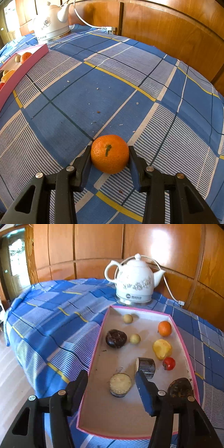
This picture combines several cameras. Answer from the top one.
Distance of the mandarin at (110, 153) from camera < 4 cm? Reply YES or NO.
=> NO
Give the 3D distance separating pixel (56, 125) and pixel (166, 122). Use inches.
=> 6.2 in
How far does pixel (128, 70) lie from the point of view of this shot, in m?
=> 0.199 m
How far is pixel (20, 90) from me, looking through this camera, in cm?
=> 15.8 cm
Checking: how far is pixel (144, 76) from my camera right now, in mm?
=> 193 mm
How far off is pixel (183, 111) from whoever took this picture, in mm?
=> 156 mm
